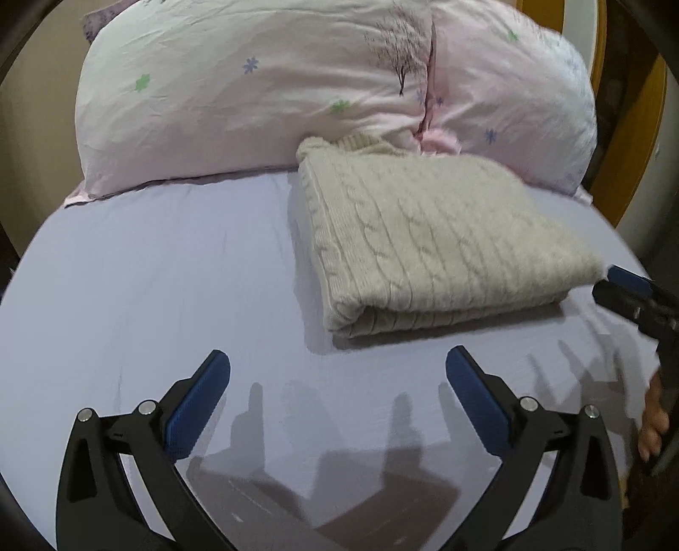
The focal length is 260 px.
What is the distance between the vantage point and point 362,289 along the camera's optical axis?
148 mm

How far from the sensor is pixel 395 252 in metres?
0.169

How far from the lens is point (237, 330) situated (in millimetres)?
182

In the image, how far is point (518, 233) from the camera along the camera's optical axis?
189 mm

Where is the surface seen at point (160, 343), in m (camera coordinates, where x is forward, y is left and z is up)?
(0.169, 0.134, -0.044)

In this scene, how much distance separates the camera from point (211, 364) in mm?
103

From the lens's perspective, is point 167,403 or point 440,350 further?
point 440,350

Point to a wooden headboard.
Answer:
[637, 126]

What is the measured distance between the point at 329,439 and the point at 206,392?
3.28 inches

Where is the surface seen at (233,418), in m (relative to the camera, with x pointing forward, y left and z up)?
(0.141, 0.062, -0.083)

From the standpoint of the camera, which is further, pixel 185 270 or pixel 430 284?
pixel 185 270

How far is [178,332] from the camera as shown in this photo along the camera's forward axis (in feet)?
0.581

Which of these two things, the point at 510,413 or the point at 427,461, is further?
the point at 427,461

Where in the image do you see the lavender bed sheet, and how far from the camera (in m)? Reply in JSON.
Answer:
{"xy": [148, 276], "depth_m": 0.216}

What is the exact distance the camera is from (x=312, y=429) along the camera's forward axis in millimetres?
142

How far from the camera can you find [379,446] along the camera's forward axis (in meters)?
0.136

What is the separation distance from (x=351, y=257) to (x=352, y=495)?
0.147 metres

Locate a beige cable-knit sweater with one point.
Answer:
(429, 237)

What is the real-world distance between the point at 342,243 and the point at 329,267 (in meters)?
0.020

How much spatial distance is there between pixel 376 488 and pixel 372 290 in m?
0.120
